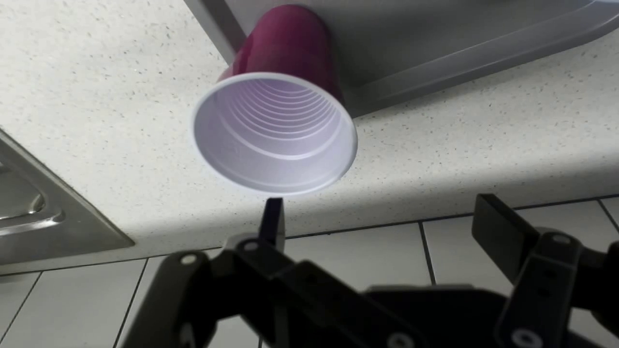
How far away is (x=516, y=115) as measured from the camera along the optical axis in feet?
1.090

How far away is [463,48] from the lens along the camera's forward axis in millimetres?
281

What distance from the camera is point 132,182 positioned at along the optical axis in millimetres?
415

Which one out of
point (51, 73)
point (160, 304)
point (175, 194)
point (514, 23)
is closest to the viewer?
point (160, 304)

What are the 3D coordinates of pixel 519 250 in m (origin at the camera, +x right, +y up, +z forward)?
(0.072, -0.028, 0.123)

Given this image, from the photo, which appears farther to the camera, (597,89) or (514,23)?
(597,89)

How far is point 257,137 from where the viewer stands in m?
0.239

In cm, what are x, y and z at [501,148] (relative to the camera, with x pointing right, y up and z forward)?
(19.4, 2.2, 36.3)

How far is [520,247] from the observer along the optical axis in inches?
4.83

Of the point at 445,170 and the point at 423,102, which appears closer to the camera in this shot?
the point at 423,102

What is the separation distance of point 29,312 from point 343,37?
0.619 meters

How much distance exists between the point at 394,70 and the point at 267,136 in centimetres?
12.9

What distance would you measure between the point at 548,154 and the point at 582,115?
5.3cm

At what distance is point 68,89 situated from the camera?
0.320 m

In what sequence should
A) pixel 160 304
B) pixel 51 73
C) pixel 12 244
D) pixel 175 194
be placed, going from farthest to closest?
pixel 12 244 → pixel 175 194 → pixel 51 73 → pixel 160 304

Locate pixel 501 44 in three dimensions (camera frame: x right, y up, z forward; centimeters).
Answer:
(14.6, 9.7, 27.3)

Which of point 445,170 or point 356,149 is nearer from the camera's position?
point 356,149

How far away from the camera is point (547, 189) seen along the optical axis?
1.339 feet

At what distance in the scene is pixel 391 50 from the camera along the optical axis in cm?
28.4

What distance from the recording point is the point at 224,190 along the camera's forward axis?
16.60 inches

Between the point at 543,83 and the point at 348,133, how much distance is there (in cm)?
21.7

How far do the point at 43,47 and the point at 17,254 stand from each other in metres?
0.424

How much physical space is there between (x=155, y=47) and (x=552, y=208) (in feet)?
1.511
